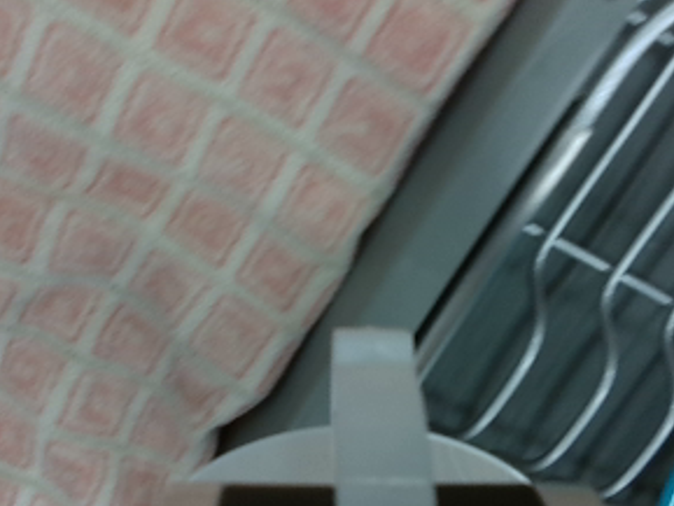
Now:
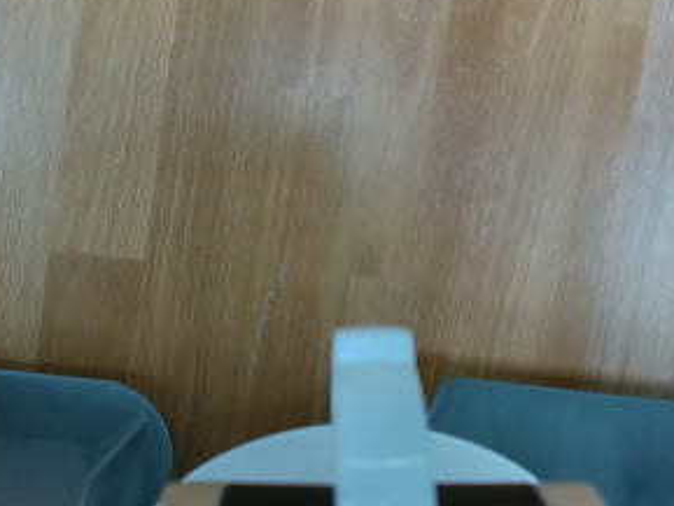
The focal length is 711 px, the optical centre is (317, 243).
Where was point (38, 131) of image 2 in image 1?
out of view
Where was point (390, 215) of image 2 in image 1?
out of view
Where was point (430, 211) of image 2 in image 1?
out of view
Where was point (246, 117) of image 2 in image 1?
out of view
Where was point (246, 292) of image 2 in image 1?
out of view
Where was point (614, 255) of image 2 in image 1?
out of view
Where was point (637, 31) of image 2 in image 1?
out of view
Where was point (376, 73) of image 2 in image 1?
out of view
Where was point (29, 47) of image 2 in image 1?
out of view
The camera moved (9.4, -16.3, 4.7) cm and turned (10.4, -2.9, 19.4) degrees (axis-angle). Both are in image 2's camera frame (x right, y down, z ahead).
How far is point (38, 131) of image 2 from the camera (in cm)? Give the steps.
Same point in image 1: out of view, so can't triangulate
Estimated depth ≈ 20.8 cm
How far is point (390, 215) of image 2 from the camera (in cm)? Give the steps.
Same point in image 1: out of view, so can't triangulate
Estimated depth ≈ 22.5 cm
